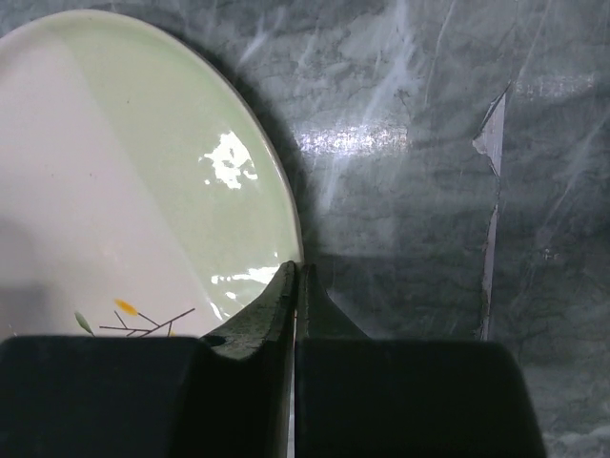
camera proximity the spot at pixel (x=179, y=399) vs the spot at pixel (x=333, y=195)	the spot at pixel (x=179, y=399)
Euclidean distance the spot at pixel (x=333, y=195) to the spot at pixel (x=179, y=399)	122 millimetres
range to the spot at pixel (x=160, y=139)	160 millimetres
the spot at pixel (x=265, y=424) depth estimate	65 millimetres
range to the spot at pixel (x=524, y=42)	119 millimetres
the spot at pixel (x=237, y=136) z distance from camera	148 millimetres
